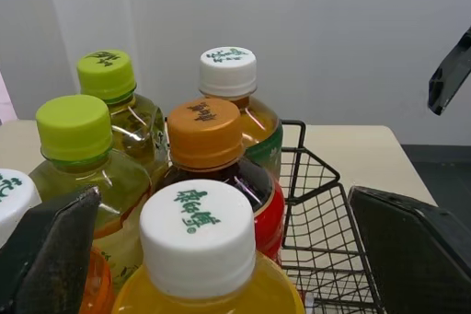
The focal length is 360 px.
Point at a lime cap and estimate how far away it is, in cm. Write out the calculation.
Pixel: (74, 122)
Edge pixels: (39, 133), (110, 123)
Size in pixels = sqrt((110 - 39)^2 + (133 - 123)^2) = 72 px
Real size ≈ 3.0 cm
Distance from the camera = focal length * real size / size in pixels = 360 * 3.0 / 72 = 15.0 cm
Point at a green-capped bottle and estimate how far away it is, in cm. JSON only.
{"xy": [106, 73], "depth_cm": 19.7}
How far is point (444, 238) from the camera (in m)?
0.066
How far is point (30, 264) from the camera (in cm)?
6.1
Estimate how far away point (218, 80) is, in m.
0.210
